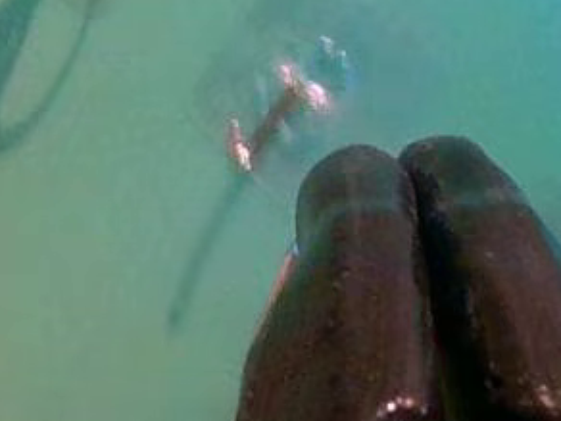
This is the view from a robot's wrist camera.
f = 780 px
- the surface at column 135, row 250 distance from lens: 211 millimetres
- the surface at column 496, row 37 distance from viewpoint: 162 millimetres
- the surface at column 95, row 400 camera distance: 218 millimetres
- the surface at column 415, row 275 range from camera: 71 millimetres
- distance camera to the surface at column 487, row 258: 70 millimetres
